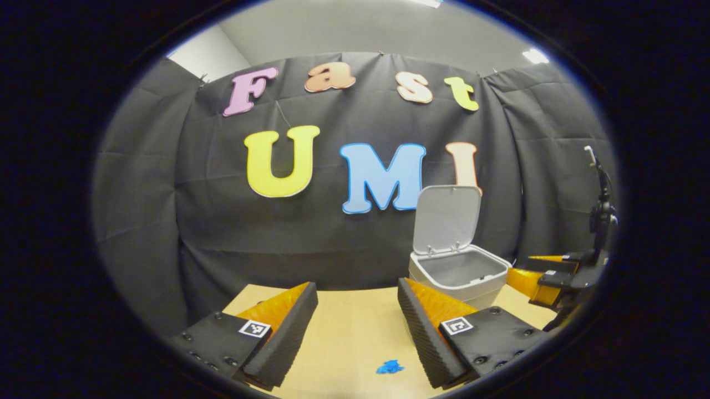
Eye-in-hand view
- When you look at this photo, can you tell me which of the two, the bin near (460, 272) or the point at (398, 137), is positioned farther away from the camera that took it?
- the point at (398, 137)
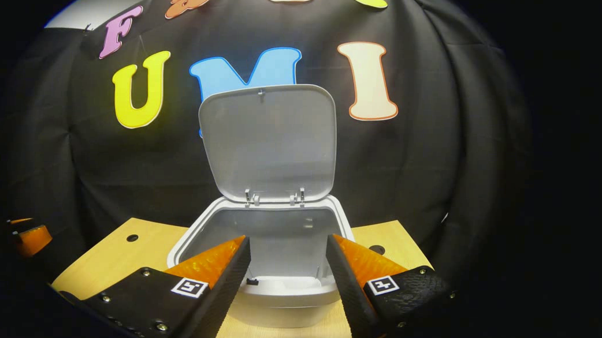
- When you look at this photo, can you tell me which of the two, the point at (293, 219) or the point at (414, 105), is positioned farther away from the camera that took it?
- the point at (414, 105)
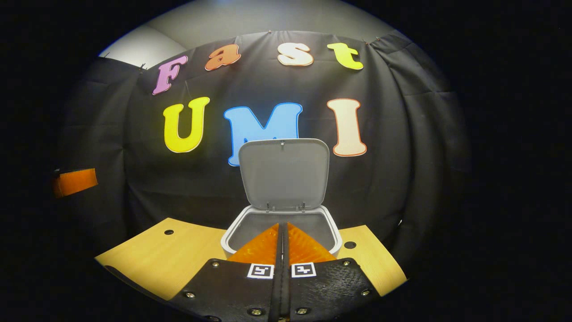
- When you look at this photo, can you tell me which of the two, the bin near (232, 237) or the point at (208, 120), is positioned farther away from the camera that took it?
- the point at (208, 120)
